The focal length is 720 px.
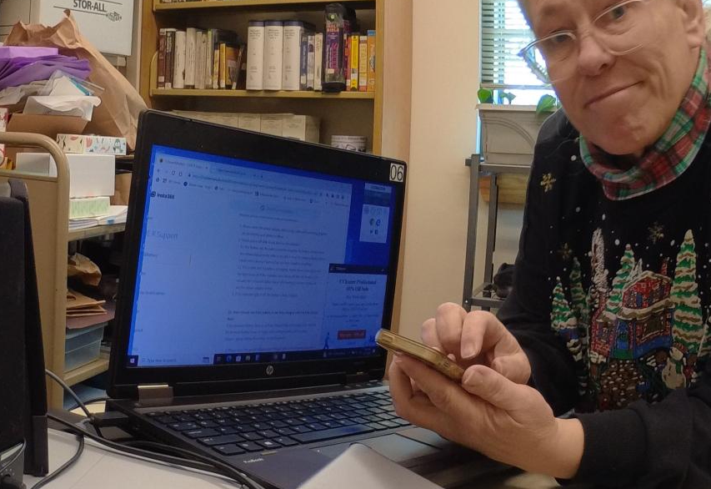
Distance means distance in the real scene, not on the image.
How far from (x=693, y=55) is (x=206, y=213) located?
0.60 m

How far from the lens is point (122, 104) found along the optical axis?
2.10 metres

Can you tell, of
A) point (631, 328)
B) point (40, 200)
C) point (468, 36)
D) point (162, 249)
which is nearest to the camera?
point (162, 249)

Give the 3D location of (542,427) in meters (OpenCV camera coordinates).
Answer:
(0.16, 0.16, 0.65)

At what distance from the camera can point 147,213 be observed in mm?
715

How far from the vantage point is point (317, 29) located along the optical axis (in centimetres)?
315

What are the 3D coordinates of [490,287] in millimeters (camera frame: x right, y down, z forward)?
(514, 163, 2803)

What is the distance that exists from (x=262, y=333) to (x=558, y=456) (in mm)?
349

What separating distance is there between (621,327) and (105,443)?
2.00 ft

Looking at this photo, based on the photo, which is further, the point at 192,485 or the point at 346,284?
the point at 346,284

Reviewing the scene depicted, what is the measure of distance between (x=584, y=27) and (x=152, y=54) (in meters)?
2.66

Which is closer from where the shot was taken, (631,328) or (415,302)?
(631,328)

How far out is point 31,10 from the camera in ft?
7.48

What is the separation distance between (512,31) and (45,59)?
6.35 feet

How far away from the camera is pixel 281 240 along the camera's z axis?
84cm

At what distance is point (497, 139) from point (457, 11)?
0.71 m

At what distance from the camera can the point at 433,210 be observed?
10.4 ft

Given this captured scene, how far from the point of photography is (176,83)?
3123 mm

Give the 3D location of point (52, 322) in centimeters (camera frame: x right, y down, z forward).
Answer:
(-69, 18, 163)

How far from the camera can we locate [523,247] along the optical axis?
103 centimetres

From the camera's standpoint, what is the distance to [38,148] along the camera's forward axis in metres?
1.81

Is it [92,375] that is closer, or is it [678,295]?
[678,295]

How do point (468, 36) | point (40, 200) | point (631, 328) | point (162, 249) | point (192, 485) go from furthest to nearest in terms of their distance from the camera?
1. point (468, 36)
2. point (40, 200)
3. point (631, 328)
4. point (162, 249)
5. point (192, 485)
